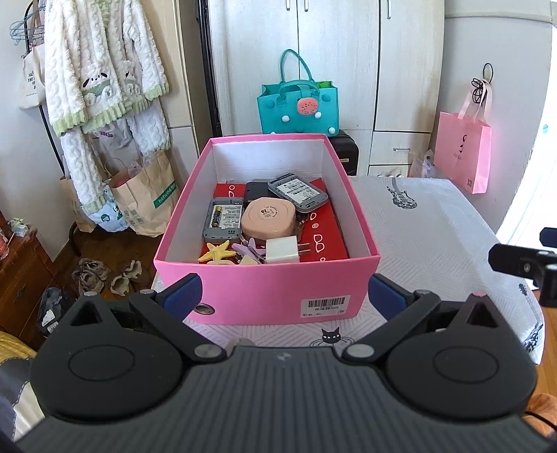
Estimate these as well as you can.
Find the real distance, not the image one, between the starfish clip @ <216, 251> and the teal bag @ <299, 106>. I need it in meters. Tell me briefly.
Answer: Approximately 0.699 m.
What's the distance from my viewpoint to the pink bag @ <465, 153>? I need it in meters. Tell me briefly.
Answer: About 0.810 m.
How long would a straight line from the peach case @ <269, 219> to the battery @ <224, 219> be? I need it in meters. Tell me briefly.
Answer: roughly 0.087 m
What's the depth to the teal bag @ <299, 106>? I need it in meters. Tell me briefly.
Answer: Estimated at 0.867 m.
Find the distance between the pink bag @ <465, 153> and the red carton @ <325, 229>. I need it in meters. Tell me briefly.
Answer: Around 0.836 m.
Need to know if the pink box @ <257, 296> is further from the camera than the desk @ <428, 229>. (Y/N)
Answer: N
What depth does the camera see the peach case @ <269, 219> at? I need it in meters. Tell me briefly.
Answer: Depth: 0.360 m.
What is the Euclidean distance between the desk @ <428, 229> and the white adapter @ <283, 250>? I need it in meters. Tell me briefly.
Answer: Best guess: 0.265 m.
